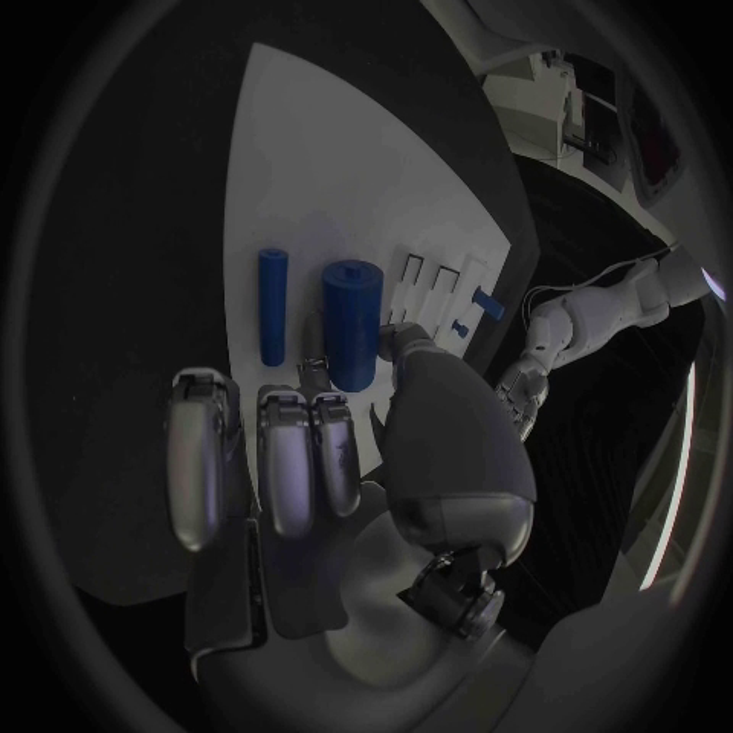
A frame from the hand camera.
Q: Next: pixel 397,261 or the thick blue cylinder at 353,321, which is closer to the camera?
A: thick blue cylinder at 353,321
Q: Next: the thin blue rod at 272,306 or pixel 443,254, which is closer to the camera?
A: thin blue rod at 272,306
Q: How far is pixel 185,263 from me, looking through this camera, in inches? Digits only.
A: 2.8
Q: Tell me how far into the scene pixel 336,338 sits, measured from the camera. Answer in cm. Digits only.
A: 11.1
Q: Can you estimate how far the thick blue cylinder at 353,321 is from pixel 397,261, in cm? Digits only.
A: 7.3
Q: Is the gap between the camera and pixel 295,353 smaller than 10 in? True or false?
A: true
